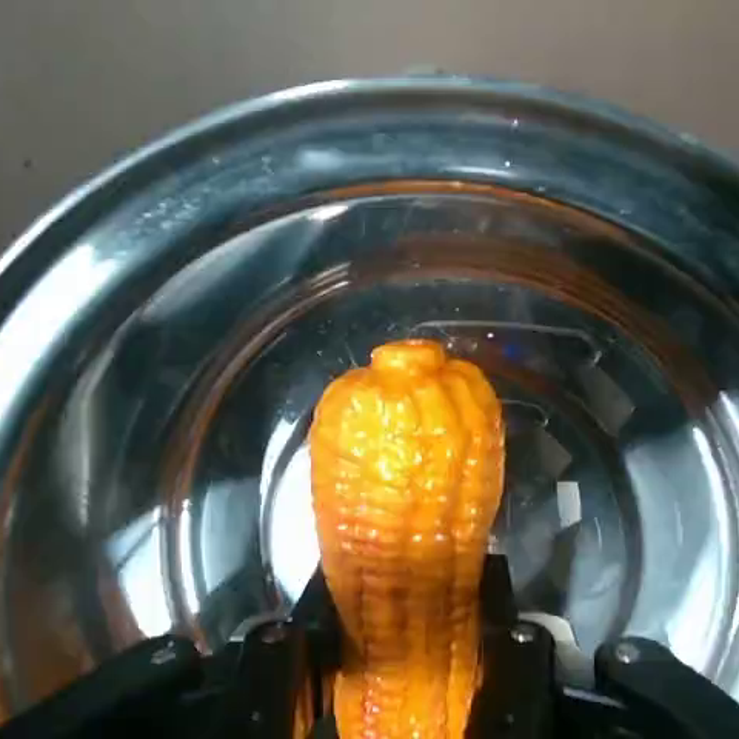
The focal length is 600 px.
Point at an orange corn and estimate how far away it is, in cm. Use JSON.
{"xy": [408, 493], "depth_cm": 12.0}
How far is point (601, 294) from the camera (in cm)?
18.0
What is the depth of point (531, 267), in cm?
18.1
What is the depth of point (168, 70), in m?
0.26
